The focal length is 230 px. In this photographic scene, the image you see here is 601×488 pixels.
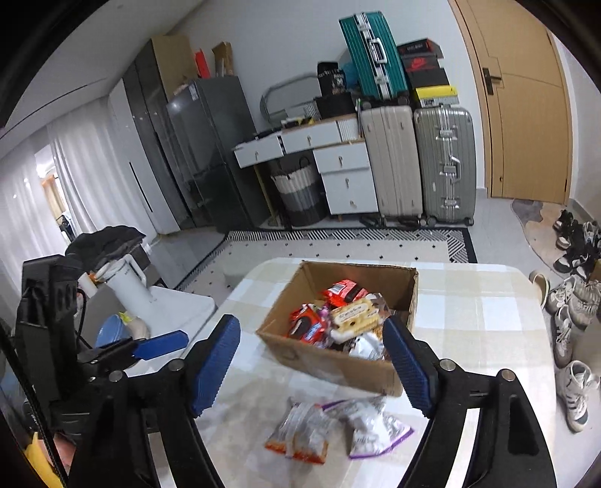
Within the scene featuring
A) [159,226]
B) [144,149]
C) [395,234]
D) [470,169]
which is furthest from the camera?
[159,226]

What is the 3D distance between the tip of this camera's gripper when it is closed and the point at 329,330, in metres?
0.17

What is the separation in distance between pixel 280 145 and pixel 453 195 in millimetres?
1212

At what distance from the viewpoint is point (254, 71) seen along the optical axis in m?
1.56

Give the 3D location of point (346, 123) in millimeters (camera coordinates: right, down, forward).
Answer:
(221, -870, 1263)

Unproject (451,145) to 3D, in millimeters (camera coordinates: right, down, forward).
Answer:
(808, -662, 1023)

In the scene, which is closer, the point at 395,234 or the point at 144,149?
the point at 395,234

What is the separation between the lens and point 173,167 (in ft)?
6.88

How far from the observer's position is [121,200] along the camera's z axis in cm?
245.2

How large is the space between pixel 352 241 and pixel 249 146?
1.05m

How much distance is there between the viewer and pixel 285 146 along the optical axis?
1.47 metres

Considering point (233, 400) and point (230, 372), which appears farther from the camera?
point (230, 372)

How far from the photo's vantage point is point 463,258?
104.4 centimetres

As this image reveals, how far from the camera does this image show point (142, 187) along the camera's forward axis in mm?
2530

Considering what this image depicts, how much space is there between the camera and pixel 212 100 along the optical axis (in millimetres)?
1472

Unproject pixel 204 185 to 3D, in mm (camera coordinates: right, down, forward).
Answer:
(-1056, -749, 2020)

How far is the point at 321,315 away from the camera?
32.2 cm

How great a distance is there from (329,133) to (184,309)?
1296mm

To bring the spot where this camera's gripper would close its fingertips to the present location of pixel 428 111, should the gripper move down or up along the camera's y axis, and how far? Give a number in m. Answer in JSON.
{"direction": "up", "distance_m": 0.886}

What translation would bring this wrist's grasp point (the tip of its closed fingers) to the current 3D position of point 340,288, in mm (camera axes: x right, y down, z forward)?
(44, 7, 226)

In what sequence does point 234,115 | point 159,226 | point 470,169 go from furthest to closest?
point 159,226
point 234,115
point 470,169

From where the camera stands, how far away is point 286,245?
1.70m

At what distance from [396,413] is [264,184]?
1.92 meters

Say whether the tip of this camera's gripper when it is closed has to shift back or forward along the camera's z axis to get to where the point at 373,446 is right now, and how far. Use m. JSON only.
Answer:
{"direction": "forward", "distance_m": 0.070}

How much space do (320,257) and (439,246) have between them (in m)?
0.73

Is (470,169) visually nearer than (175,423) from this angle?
No

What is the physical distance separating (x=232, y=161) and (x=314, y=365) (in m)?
1.92
